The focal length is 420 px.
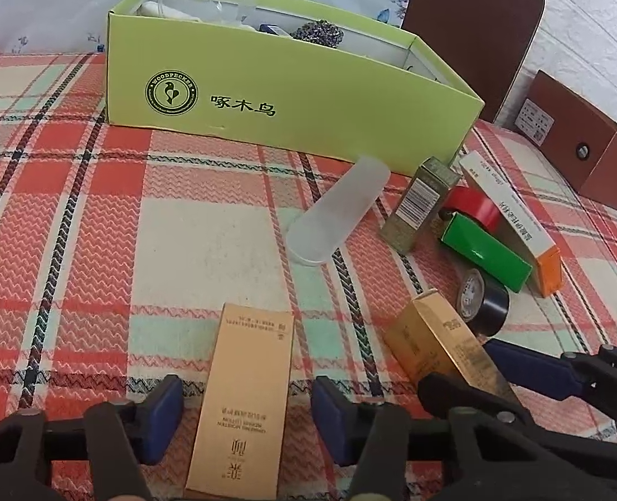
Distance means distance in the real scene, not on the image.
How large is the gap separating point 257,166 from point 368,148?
91 millimetres

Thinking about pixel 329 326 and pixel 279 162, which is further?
pixel 279 162

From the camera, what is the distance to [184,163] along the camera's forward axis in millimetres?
259

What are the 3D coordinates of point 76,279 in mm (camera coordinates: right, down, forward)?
(-109, 12, 174)

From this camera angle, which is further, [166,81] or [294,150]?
[294,150]

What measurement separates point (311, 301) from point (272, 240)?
4.4 centimetres

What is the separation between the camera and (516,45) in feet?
1.604

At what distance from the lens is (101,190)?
0.725 ft

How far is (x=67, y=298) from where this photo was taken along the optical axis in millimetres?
166

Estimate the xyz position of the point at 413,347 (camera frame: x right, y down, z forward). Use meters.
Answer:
(0.051, 0.046, 0.192)

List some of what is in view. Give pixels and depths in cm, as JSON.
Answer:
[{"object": "green box", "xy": [485, 252], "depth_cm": 23.3}, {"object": "upright olive box", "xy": [418, 202], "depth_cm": 23.9}, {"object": "lime-green open box", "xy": [309, 91], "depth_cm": 27.2}, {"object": "white-orange box", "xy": [515, 219], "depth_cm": 26.8}, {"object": "frosted case", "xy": [337, 210], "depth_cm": 25.6}]

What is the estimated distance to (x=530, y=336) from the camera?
25.2cm

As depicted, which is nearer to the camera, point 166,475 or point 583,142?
point 166,475

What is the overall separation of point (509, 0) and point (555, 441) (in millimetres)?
554

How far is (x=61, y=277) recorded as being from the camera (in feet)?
0.564

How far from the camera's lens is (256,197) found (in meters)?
0.256

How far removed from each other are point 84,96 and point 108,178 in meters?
0.119

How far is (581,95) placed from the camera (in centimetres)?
59.3
